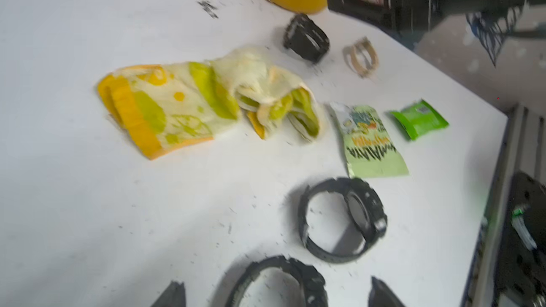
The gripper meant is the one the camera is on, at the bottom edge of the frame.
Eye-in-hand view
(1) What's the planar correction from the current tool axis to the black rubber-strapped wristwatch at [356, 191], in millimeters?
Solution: 78 millimetres right / 82 millimetres down
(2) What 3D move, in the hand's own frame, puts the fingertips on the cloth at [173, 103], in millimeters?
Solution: 113 millimetres left / 29 millimetres down / 236 millimetres forward
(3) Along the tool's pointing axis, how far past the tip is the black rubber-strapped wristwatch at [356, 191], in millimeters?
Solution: 156 millimetres
